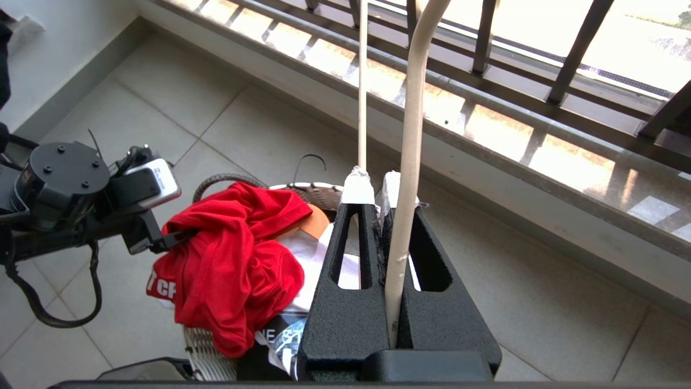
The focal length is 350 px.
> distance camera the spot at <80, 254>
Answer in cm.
107.3
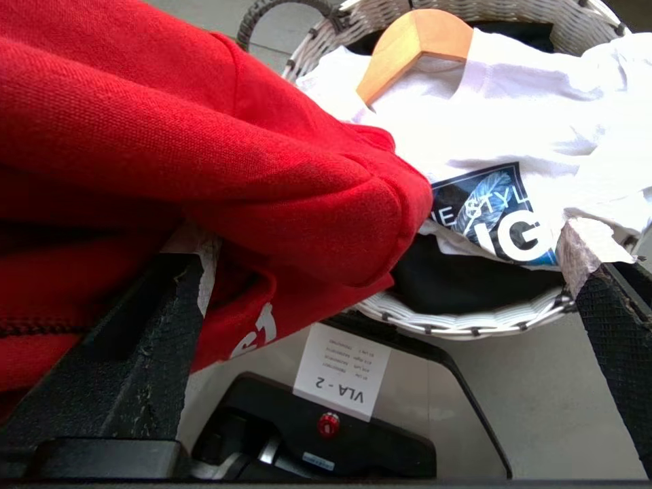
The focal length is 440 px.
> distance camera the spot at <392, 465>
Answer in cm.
53.3
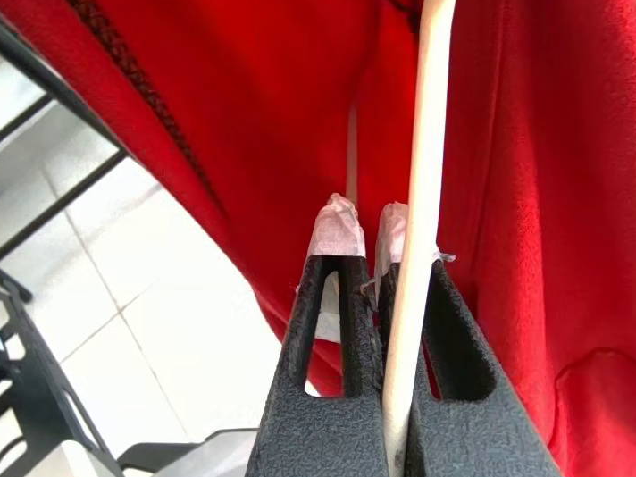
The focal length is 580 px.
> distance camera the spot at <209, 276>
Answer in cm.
114.8
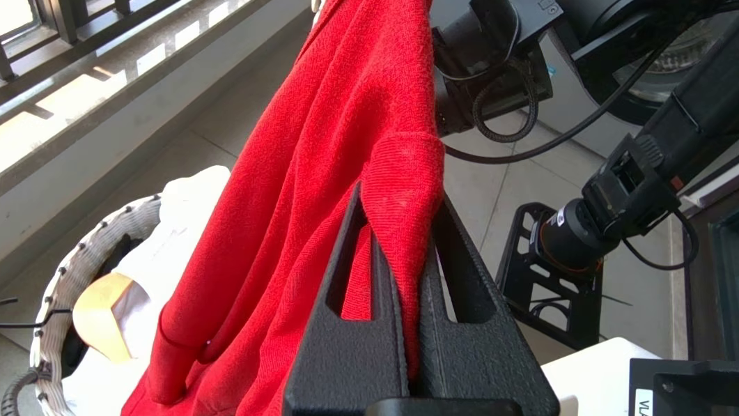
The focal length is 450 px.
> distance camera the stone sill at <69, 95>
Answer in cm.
79.8
